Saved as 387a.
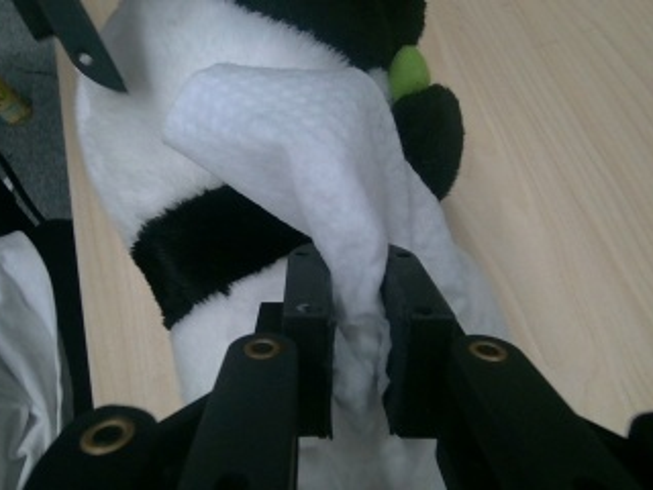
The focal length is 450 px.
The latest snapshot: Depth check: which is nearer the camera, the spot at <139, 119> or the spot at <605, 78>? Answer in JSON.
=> {"answer": "spot at <139, 119>"}
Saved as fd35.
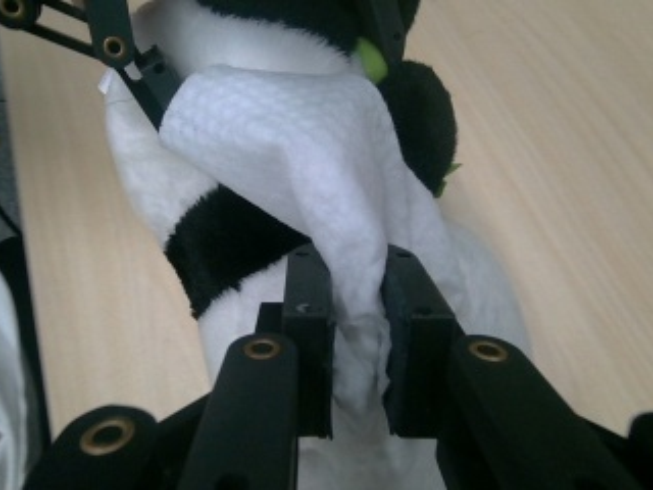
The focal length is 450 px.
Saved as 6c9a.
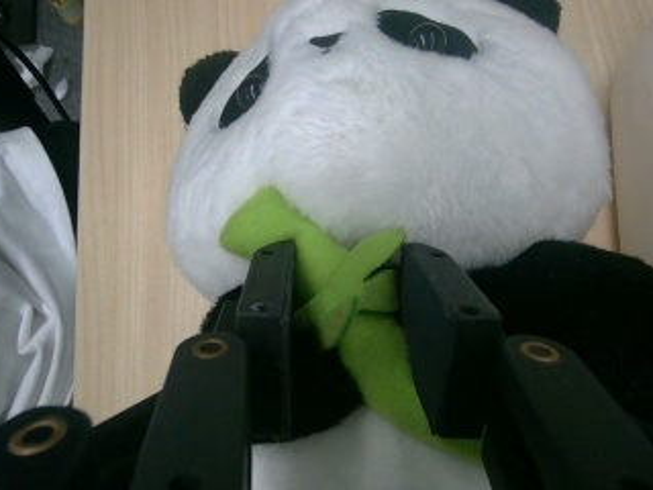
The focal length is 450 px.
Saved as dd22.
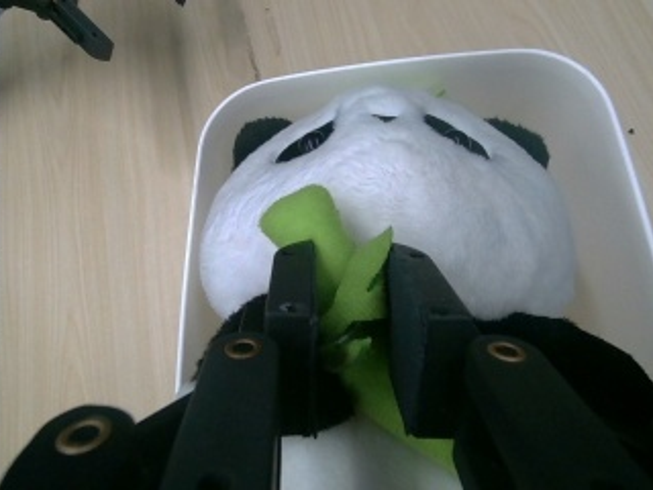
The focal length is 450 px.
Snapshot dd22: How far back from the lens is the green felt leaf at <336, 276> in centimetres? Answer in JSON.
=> {"answer_cm": 10.3}
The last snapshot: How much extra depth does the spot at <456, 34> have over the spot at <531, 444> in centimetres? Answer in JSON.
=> {"answer_cm": 32.7}
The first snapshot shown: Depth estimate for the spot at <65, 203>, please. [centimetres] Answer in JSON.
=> {"answer_cm": 100.6}
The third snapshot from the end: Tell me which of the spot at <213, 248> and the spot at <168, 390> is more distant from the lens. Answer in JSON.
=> {"answer": "spot at <168, 390>"}
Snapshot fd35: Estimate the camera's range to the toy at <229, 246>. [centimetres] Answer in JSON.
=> {"answer_cm": 12.1}
